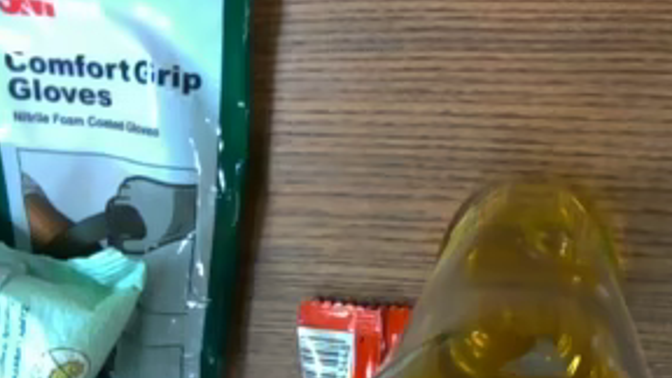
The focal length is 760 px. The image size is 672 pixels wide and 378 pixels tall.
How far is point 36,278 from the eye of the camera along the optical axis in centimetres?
18.9

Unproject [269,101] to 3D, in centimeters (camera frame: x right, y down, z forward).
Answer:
(-1.6, -2.3, 20.5)

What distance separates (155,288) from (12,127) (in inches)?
2.15

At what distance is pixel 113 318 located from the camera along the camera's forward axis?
0.189m

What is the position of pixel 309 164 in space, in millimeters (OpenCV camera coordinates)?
(-6, -6, 205)

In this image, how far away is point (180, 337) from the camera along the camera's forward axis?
0.206 metres

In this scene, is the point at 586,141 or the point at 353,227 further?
the point at 353,227

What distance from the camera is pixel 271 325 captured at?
0.217 metres

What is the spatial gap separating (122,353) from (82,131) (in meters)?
0.058

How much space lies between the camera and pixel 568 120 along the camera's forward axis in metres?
0.184

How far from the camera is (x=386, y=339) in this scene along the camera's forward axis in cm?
20.3

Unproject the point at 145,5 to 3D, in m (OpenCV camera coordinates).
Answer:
(-0.044, -0.044, 0.194)

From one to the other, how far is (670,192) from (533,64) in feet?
0.155

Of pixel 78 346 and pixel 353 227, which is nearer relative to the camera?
pixel 78 346

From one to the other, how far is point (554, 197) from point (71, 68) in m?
0.123

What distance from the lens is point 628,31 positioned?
0.579 ft

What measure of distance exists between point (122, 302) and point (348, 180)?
6.2 centimetres

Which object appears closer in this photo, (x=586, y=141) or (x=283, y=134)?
(x=586, y=141)

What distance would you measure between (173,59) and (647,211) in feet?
0.404

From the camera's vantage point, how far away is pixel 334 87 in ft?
0.655

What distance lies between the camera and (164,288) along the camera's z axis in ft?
0.667
